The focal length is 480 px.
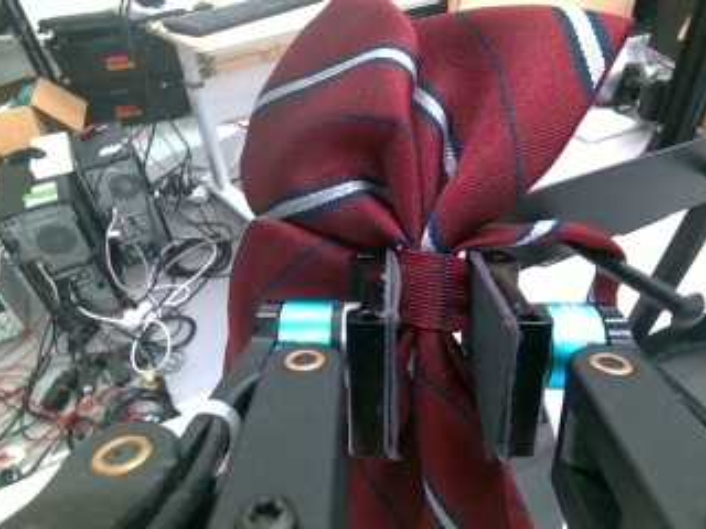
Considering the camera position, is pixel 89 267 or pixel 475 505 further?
pixel 89 267

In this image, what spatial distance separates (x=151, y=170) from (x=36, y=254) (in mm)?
909

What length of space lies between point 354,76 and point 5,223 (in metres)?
1.29

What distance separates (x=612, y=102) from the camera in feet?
6.61

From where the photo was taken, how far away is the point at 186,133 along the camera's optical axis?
2.30 m

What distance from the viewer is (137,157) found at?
138.2 cm

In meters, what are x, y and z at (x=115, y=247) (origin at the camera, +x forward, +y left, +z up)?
(1.391, 0.666, 0.047)

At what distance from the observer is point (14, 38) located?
87.20 inches

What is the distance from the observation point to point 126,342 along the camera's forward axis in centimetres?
125.2

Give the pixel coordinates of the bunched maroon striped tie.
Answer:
(402, 122)

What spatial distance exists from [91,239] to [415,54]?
1.34 meters

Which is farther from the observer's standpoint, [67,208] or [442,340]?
[67,208]

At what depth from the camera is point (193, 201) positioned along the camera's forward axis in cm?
178.1

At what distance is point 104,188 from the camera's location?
4.467 feet

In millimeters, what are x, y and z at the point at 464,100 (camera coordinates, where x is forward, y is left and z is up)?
(86, -20, 30)

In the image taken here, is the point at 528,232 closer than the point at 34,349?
Yes

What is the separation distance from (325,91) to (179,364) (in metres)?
1.22

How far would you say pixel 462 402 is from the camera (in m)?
0.09
